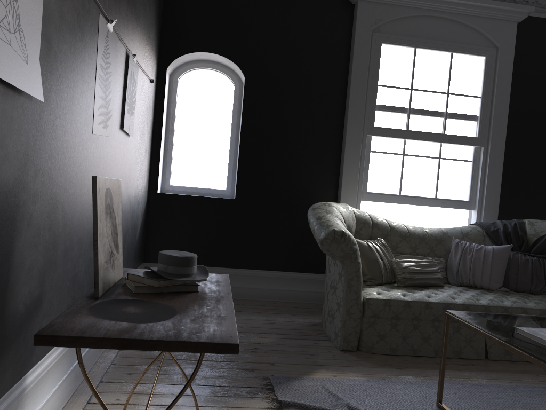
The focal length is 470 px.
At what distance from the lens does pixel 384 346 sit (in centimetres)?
364

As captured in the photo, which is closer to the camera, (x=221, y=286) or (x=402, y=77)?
(x=221, y=286)

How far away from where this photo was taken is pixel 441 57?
525 cm

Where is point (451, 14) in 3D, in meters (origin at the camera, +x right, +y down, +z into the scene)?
(1.96, -2.20, 5.19)

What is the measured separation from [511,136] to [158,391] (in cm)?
483

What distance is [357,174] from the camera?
5.14 metres

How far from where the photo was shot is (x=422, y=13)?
5150 millimetres

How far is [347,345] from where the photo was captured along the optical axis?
11.9ft

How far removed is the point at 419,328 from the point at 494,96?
10.0 feet

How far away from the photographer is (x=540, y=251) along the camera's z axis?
4525mm

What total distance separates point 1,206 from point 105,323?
57 cm

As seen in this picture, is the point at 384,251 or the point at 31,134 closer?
the point at 31,134

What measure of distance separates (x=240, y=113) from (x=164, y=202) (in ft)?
4.37

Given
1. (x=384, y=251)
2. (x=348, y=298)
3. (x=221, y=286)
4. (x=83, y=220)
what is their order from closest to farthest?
1. (x=221, y=286)
2. (x=83, y=220)
3. (x=348, y=298)
4. (x=384, y=251)

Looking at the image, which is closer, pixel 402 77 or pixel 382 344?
pixel 382 344

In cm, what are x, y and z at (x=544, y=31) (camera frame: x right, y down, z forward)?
(315, -211, 548)

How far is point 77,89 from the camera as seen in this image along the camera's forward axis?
2315 mm

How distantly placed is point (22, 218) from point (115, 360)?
5.21ft

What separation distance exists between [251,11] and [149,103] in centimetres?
155

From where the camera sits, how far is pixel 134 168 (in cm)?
404

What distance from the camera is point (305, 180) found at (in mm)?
5220

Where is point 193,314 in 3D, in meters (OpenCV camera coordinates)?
(-0.27, 0.34, 1.61)

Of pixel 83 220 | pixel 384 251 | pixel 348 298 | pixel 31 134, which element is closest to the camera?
pixel 31 134
